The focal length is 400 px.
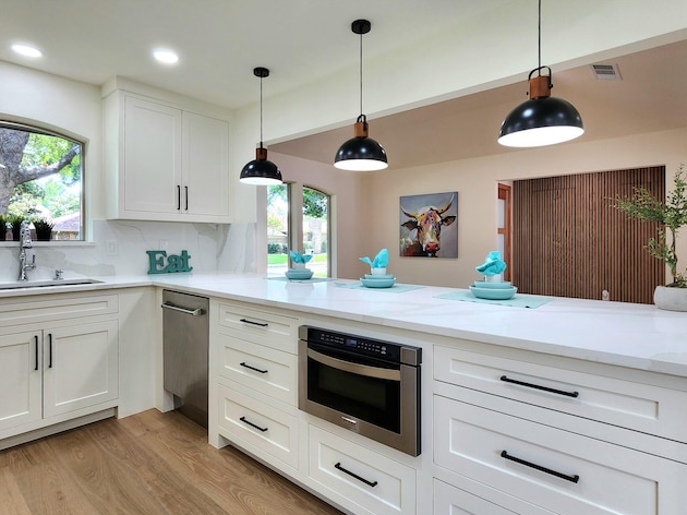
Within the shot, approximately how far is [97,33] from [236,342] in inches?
78.7

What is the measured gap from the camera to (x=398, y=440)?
59.5 inches

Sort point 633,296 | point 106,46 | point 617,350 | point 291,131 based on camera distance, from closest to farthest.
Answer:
point 617,350
point 106,46
point 291,131
point 633,296

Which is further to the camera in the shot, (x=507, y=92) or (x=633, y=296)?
(x=633, y=296)

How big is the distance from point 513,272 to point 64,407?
624cm

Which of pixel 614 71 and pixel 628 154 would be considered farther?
pixel 628 154

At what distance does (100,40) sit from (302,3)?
1.34 meters

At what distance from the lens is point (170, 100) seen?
3317 millimetres

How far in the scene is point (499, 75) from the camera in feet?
6.64

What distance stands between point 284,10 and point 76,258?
2399 mm

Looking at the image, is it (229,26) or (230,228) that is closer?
(229,26)

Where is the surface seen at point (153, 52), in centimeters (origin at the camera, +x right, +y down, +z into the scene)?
(-124, -134, 262)

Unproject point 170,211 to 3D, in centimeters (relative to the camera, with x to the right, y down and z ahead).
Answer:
(-145, -39, 335)

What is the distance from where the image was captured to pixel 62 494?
6.41 feet

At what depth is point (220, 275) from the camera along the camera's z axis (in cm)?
350

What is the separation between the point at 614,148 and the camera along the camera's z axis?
471cm

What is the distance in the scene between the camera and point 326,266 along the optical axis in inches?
252

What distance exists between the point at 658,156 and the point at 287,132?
4189 millimetres

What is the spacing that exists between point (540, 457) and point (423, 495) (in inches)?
19.0

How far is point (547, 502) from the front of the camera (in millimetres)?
1211

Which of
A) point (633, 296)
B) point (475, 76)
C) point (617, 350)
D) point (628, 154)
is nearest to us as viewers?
point (617, 350)

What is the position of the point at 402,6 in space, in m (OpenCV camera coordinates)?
(0.31, -1.29, 2.06)

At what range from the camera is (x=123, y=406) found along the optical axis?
2811 millimetres
